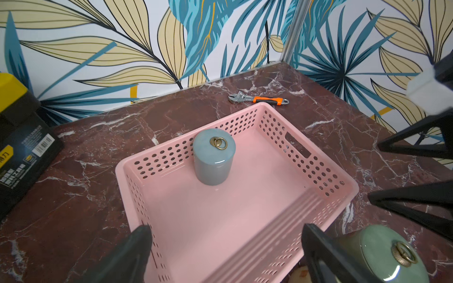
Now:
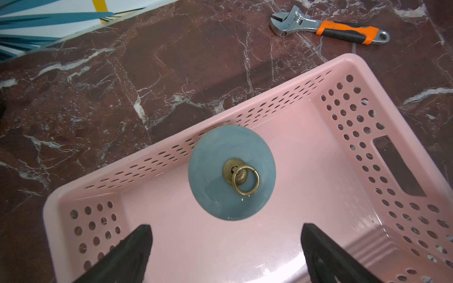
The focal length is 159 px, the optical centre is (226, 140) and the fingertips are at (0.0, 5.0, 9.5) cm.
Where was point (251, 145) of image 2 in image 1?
[222, 132]
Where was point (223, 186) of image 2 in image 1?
[210, 146]
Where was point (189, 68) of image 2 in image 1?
[185, 120]
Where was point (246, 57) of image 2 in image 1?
[217, 113]
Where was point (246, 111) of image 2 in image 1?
[218, 126]
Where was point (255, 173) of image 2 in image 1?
[225, 141]
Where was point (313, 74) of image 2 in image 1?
[247, 109]
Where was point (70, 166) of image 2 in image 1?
[106, 175]
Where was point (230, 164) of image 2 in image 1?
[213, 137]
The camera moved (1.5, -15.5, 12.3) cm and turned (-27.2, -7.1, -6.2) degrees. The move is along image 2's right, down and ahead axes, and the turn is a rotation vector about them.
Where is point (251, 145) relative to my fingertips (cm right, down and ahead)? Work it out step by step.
Same point in image 1: (222, 132)
Lens distortion: small
With the camera's turn undone = (222, 132) rotated by (27.2, 7.1, 6.2) degrees = (249, 48)
Disparity in y = 48 - 145 = -97 px
Pixels from centre = 48 - 140 = -92 px
Depth = (focal length * move down - pixels from centre * move ahead) / disparity = (159 * (-15.5) - (-92) * 12.3) / (-97) = (-2464.5 - (-1131.6)) / (-97) = -1332.9 / (-97) = 13.7 cm
Right of the camera = (x - centre x) * depth / focal length = (251 - 226) * 13.7 / 159 = 2.2 cm
Down from the camera = (y - centre y) * depth / focal length = (145 - 140) * 13.7 / 159 = 0.4 cm
From the fingertips = (right, down, depth) - fingertips = (2.2, 0.4, 13.7) - (0.0, 5.0, 9.5) = (2.2, -4.6, 4.2) cm
Between the fingers? no
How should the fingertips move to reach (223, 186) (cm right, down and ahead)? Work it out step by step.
Same point in image 1: (210, 146)
Lens distortion: small
With the camera's turn undone = (210, 146) rotated by (27.2, 7.1, 6.2) degrees = (233, 65)
Disparity in y = 65 - 186 = -121 px
Pixels from centre = 65 - 140 = -75 px
Depth = (focal length * move down - pixels from centre * move ahead) / disparity = (159 * (-15.5) - (-75) * 12.3) / (-121) = (-2464.5 - (-922.5)) / (-121) = -1542 / (-121) = 12.7 cm
Right of the camera: about -0.2 cm
Down from the camera: about 3.4 cm
From the fingertips = (right, down, depth) - fingertips = (-0.2, 3.4, 12.7) - (0.0, 5.0, 9.5) = (-0.2, -1.6, 3.2) cm
Between the fingers? no
